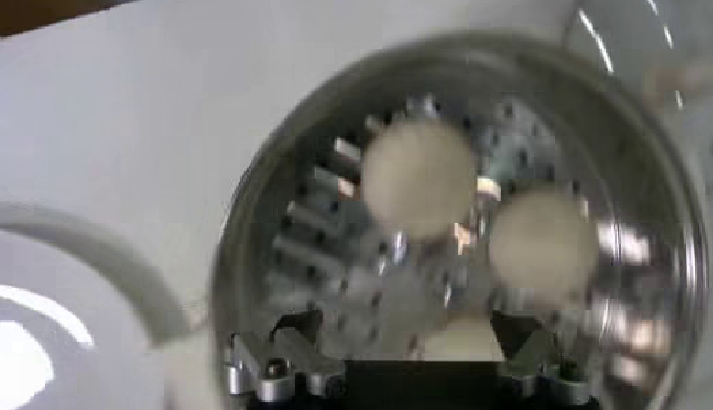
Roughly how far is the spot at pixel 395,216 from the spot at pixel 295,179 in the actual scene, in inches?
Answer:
roughly 2.7 inches
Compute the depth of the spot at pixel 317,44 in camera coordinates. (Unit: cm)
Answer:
roughly 43.2 centimetres
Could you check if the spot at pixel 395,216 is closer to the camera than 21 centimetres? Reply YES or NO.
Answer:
NO
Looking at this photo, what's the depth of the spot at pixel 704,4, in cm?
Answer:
roughly 48.1 centimetres
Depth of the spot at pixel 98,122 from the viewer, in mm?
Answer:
roughly 412 millimetres
